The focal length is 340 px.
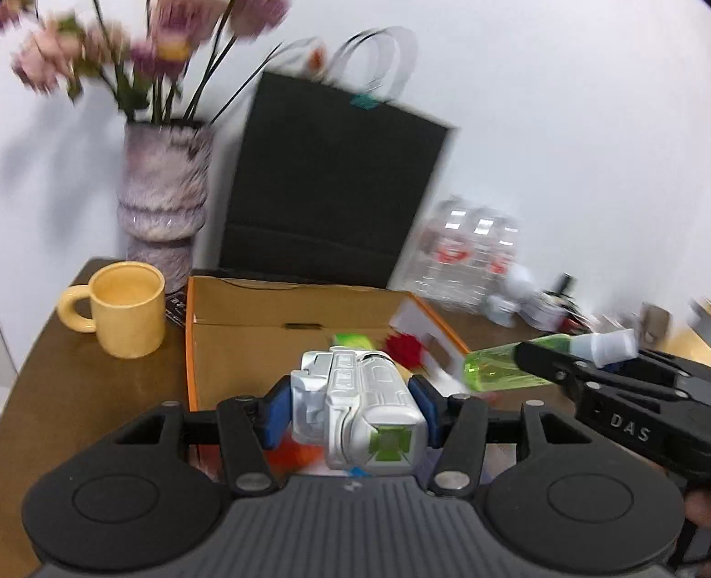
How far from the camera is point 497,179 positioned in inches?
22.73

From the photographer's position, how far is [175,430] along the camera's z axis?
75 mm

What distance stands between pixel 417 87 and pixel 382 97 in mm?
60

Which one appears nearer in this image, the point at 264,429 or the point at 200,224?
the point at 264,429

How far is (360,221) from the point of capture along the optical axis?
0.443 meters

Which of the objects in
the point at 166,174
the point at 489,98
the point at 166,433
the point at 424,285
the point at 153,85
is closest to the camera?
the point at 166,433

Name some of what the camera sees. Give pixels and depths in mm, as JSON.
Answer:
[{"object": "cardboard box", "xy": [249, 338], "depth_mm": 421}, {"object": "white toy", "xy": [358, 411], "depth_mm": 110}]

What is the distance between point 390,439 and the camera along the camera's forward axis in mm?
104

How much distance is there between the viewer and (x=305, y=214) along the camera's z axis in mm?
421

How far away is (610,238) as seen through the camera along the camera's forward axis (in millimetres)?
726

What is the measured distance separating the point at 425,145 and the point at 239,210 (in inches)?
9.78

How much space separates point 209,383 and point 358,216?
0.901ft

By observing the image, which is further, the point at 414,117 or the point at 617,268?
the point at 617,268

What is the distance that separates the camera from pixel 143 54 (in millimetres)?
197

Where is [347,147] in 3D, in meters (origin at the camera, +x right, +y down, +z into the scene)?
(-0.010, -0.171, 0.387)

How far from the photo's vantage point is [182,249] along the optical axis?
1.410ft

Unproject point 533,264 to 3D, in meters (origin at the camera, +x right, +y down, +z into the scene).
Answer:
(0.413, -0.059, 0.713)
